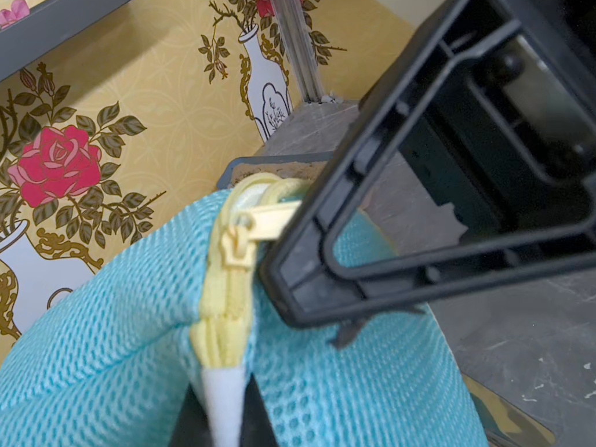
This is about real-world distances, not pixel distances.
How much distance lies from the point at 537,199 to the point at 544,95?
23mm

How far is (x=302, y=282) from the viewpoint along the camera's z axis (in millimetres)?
85

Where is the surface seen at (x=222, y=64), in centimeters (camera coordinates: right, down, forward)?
(-14.6, -28.8, 71.0)

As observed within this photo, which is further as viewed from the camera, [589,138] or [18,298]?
[18,298]

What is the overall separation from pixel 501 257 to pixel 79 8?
0.416 meters

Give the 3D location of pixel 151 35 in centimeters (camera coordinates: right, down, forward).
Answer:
(-23.9, -29.0, 57.4)

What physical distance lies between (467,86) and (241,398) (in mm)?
84

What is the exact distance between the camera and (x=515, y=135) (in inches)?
3.91

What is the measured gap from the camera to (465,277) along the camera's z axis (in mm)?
91

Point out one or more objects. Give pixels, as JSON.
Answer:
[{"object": "zipper slider", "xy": [237, 240]}]

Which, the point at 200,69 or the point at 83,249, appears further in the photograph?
the point at 200,69

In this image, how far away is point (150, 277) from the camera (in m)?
0.107

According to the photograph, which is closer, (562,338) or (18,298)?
(562,338)

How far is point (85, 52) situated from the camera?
1.618 ft

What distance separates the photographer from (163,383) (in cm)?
9.9

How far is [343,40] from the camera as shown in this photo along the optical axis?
0.806m

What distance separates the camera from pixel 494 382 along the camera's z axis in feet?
1.368

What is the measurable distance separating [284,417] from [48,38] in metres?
0.387
